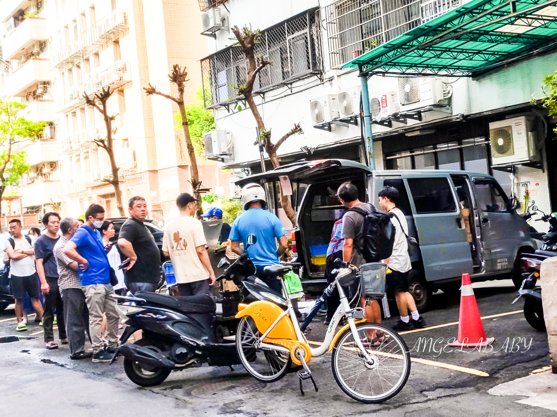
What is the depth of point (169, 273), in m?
8.359
